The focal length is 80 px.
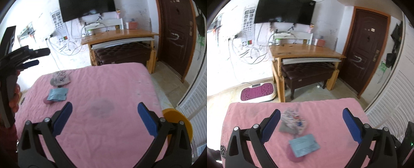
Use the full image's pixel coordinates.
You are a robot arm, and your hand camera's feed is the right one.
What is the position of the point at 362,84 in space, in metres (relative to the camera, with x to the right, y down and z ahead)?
(1.144, -0.083, 1.491)

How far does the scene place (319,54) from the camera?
963 mm

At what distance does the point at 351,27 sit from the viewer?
1.21 metres

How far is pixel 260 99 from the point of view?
1008 millimetres

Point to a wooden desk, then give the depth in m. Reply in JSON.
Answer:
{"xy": [306, 51], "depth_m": 0.949}

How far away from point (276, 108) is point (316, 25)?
1.63m

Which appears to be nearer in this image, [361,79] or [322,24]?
[322,24]

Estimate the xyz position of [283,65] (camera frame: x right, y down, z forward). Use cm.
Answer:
(-39.5, -32.4, 107.1)

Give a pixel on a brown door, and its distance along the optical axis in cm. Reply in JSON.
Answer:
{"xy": [364, 49], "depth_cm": 123.0}

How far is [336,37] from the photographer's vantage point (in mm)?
1638

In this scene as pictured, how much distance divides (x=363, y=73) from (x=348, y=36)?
90.4 centimetres

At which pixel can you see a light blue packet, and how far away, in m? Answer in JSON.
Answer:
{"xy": [304, 145], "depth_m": 0.163}

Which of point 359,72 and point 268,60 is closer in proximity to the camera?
point 268,60

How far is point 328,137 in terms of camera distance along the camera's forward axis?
0.20 meters

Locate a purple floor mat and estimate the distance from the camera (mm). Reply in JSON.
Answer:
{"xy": [257, 92], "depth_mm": 1039}

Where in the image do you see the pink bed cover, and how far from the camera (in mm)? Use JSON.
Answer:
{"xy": [329, 116], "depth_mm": 262}

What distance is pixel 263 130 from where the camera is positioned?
0.200ft

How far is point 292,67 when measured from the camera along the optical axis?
3.461ft

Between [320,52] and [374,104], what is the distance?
103.9cm

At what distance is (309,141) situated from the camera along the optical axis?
0.584 ft

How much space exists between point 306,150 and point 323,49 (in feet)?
4.64

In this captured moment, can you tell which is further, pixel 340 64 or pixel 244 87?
pixel 340 64

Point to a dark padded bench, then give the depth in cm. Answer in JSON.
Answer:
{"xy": [309, 73], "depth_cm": 103.3}
